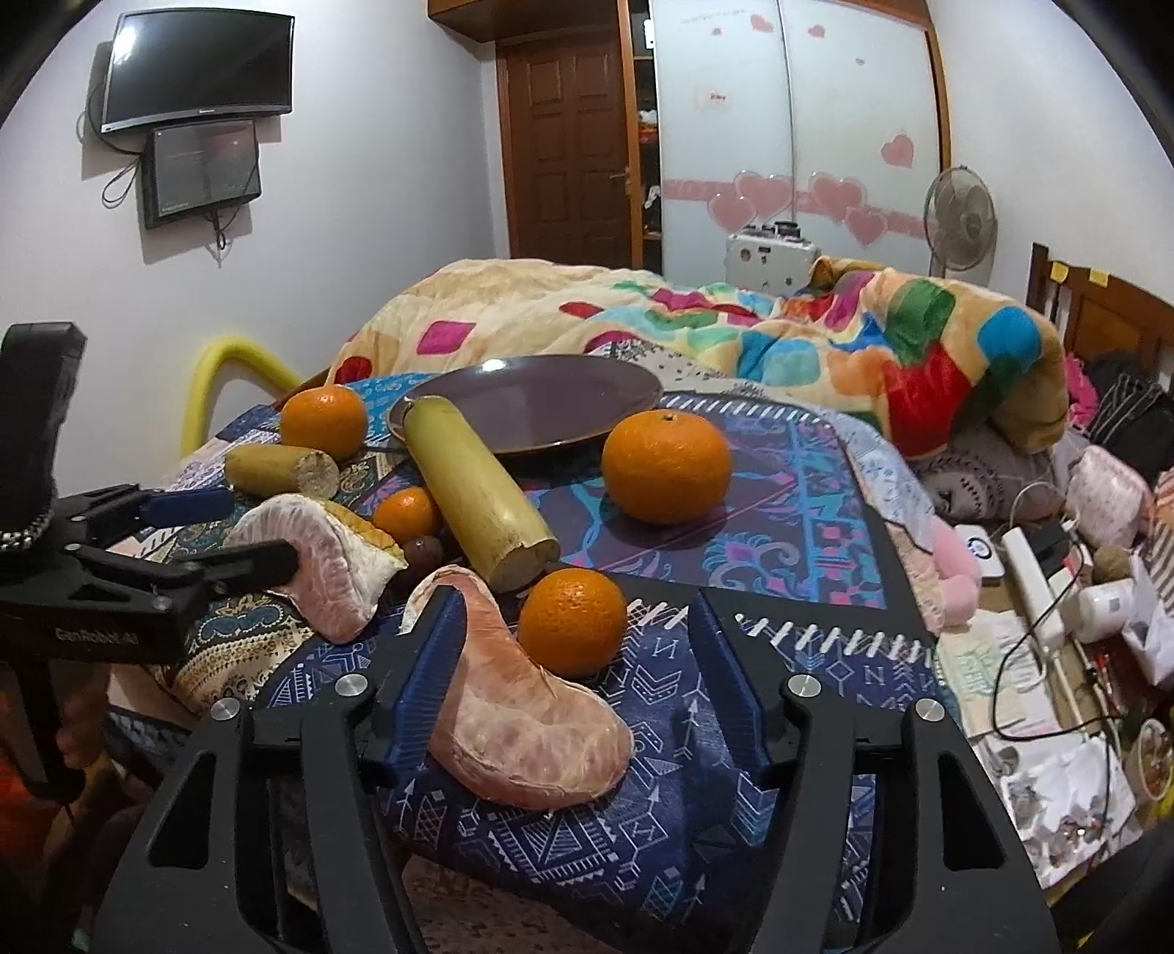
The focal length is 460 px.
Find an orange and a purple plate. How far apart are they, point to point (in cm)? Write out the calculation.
Orange: pixel (666, 461), depth ≈ 19.3 cm
Purple plate: pixel (536, 402), depth ≈ 34.1 cm
Offset across the image ≈ 8.7 cm
Depth offset = 34.1 - 19.3 = 14.8 cm
Distance = √(offset across the image² + depth offset²) = √(8.7² + 14.8²) = 17.2 cm
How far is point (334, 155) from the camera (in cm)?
122.2
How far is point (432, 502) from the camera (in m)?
0.196
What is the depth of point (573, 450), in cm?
27.8
